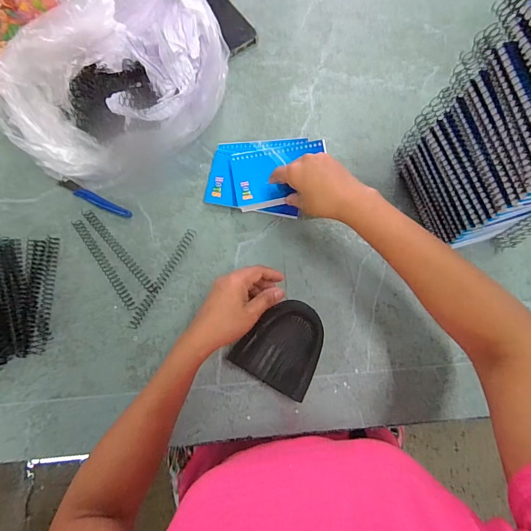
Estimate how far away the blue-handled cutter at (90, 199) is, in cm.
49.9
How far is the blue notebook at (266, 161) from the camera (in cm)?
49.1
